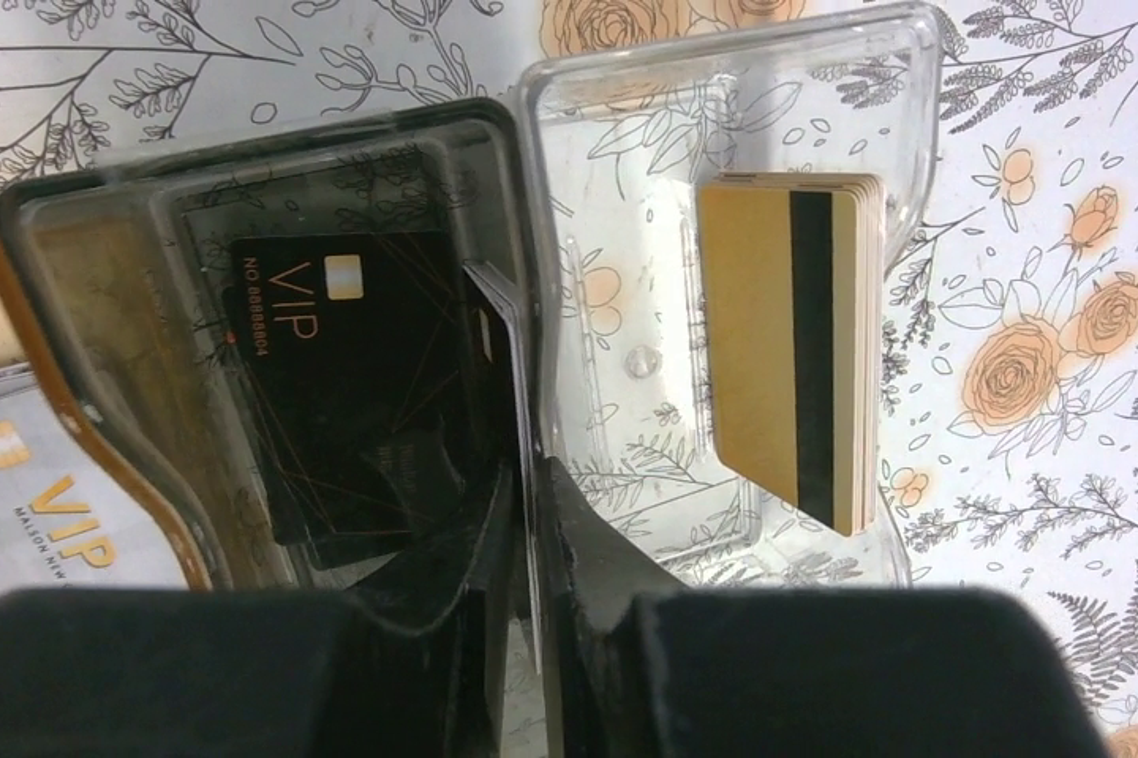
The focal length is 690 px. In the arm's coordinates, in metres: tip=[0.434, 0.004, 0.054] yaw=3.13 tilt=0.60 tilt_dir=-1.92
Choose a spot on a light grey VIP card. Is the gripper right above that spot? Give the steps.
Light grey VIP card: at (21, 520)
Where the gripper would land: (495, 413)
Offset right in the picture ~ -0.123 m
Offset up in the picture ~ -0.021 m
Picture right, in the arm's axes = (cos(yaw), sin(yaw)) = (cos(3.13), sin(3.13)) = (-1.000, 0.012)
Picture up, in the arm's axes = (-sin(yaw), cos(yaw)) = (-0.012, -1.000)
Move = offset right * picture right + offset up * picture up = -0.123 * (-1.000, 0.012) + (-0.021) * (-0.012, -1.000) = (0.123, 0.020) m
Goal = tip + move = (0.434, 0.004) + (0.123, 0.020) = (0.557, 0.024) m
Distance to move = sqrt(0.123**2 + 0.020**2) = 0.125 m
Lined up (within 0.02 m)? 0.125 >= 0.02, so no
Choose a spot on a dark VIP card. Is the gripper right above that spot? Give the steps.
Dark VIP card: at (346, 300)
Where the gripper would land: (495, 413)
Offset right in the picture ~ -0.036 m
Offset up in the picture ~ 0.032 m
Picture right, in the arm's axes = (cos(yaw), sin(yaw)) = (cos(3.13), sin(3.13)) = (-1.000, 0.012)
Picture up, in the arm's axes = (-sin(yaw), cos(yaw)) = (-0.012, -1.000)
Move = offset right * picture right + offset up * picture up = -0.036 * (-1.000, 0.012) + 0.032 * (-0.012, -1.000) = (0.036, -0.032) m
Goal = tip + move = (0.434, 0.004) + (0.036, -0.032) = (0.470, -0.028) m
Distance to move = sqrt(0.036**2 + (-0.032)**2) = 0.048 m
Lined up (within 0.02 m)? 0.048 >= 0.02, so no
